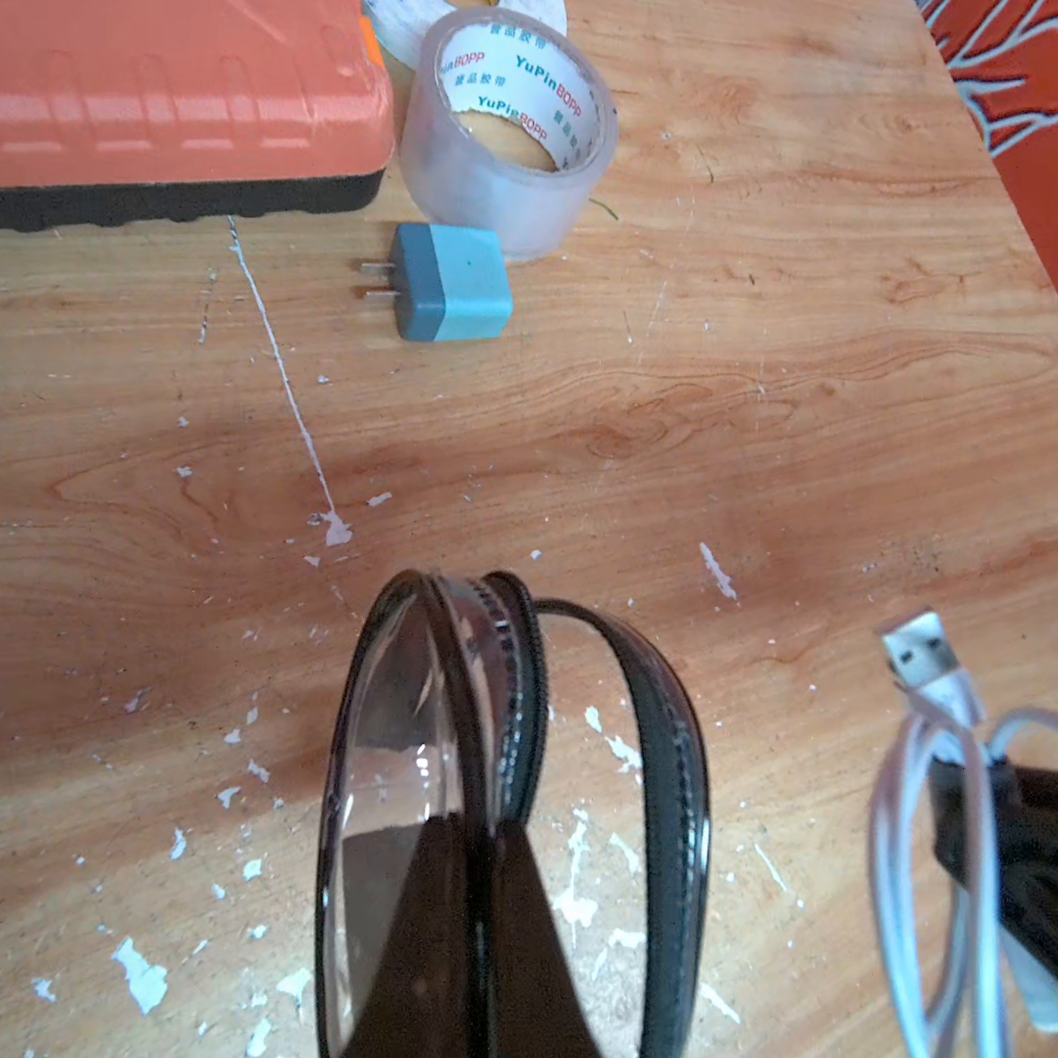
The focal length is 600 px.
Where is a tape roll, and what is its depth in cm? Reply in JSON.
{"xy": [498, 64], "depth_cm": 29.2}
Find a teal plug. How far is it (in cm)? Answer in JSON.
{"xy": [451, 292], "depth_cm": 24.7}
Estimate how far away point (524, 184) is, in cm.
25.4
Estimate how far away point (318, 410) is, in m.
0.24
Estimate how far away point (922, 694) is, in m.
0.13
